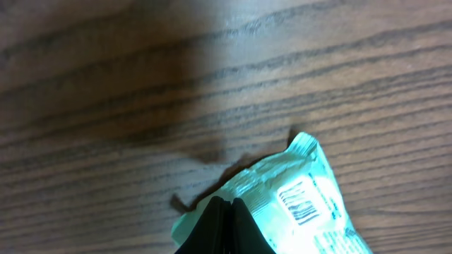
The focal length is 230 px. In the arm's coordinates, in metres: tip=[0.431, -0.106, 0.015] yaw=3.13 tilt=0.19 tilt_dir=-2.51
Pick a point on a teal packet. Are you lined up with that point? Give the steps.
Teal packet: pixel (286, 188)
Spot straight below the gripper: (218, 181)
Offset right in the image ≈ 0.028 m
Offset up in the image ≈ 0.004 m
Image right, in the arm's axes = (cos(yaw), sin(yaw)) = (cos(3.13), sin(3.13)) = (-1.000, 0.012)
Image up, in the arm's axes = (-sin(yaw), cos(yaw)) = (-0.012, -1.000)
Move = offset right · image right + offset up · image up = 0.028 · (-1.000, 0.012) + 0.004 · (-0.012, -1.000) = (-0.028, -0.004) m
New position = tip + move = (0.431, -0.106) + (-0.028, -0.004) = (0.403, -0.110) m
Distance to move = √((-0.028)² + (-0.004)²) = 0.028 m
Lined up (within 0.02 m)? 0.028 ≥ 0.02, so no
